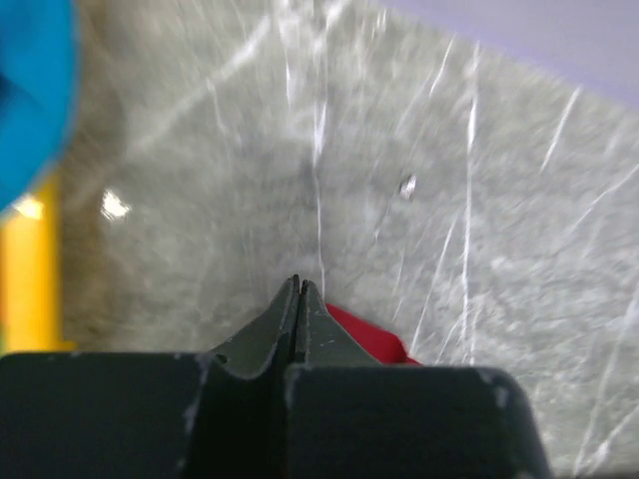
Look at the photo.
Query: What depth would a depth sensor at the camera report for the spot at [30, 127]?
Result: about 0.091 m
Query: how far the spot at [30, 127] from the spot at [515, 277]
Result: about 0.268 m
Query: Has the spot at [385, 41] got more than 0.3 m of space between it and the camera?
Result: no
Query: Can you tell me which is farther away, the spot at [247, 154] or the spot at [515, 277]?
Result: the spot at [515, 277]
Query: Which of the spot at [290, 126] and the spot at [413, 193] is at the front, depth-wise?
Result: the spot at [290, 126]
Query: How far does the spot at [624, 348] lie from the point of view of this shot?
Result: about 0.317 m
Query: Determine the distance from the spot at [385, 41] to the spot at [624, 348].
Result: about 0.310 m
